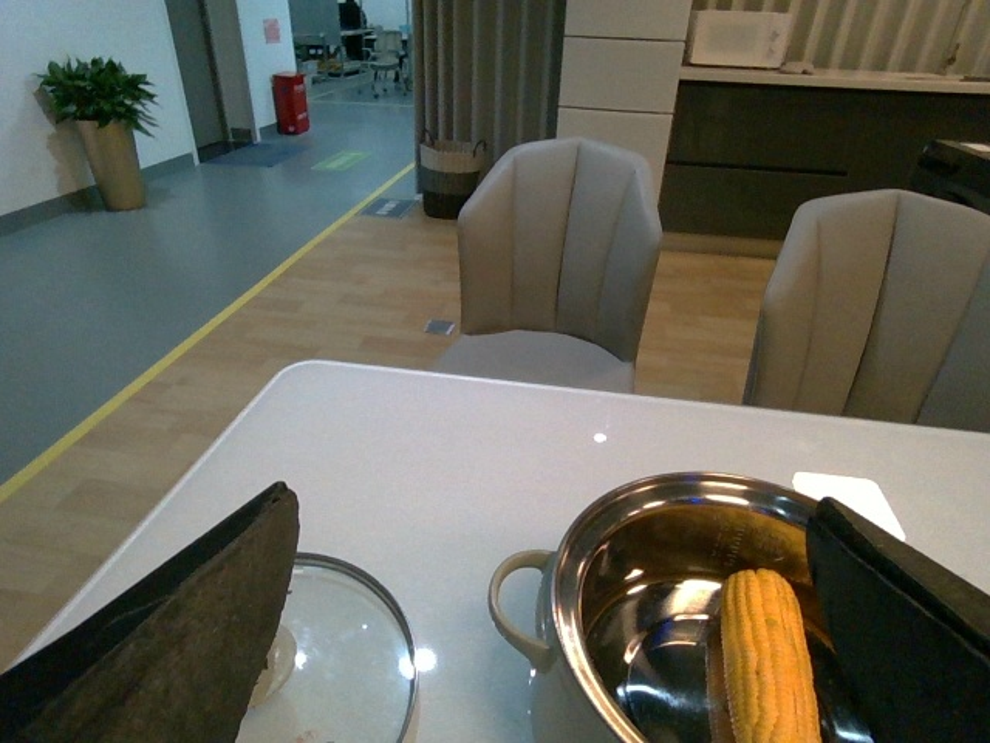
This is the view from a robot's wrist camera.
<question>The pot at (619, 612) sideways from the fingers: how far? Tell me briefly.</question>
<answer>Maybe 8 cm to the right.</answer>
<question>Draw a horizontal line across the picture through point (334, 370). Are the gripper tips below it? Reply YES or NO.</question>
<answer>YES.</answer>
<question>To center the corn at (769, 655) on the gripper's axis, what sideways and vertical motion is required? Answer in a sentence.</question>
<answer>The gripper should go 15 cm to the right and 24 cm down.</answer>
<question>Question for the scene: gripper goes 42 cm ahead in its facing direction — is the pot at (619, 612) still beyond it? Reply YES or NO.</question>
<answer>NO</answer>
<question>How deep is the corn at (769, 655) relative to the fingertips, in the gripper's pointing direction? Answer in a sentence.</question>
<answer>I'd say 15 cm.</answer>
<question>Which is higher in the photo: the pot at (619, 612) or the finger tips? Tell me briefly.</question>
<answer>The finger tips are higher in the photo.</answer>
